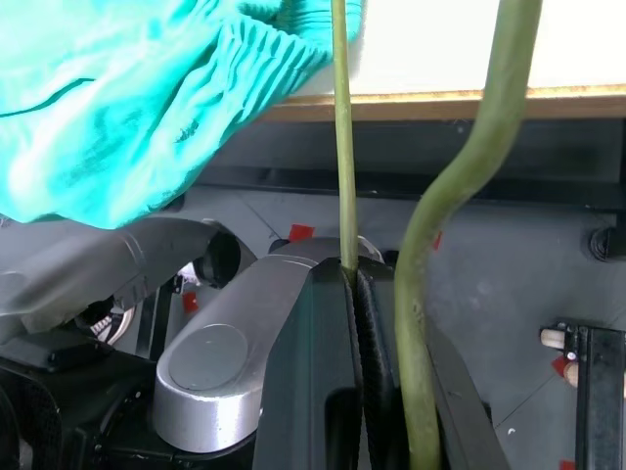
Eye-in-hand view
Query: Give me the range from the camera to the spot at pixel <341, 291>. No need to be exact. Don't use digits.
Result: Seventy-five millimetres.
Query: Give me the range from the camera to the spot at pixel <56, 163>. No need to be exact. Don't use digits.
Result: One hundred seventy-one millimetres.
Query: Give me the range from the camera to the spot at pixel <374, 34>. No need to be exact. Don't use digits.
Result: One hundred fifty-one millimetres.
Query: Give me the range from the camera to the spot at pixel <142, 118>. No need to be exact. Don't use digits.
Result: One hundred sixty-three millimetres.
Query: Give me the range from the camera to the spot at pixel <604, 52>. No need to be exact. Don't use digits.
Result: One hundred twenty-seven millimetres.
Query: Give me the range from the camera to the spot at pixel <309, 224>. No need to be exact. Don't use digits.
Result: Eight hundred fifty-four millimetres.
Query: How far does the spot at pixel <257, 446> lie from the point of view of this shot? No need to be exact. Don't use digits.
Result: Fifty-seven millimetres.
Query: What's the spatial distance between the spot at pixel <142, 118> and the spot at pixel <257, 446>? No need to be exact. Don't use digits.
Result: One hundred forty-eight millimetres.
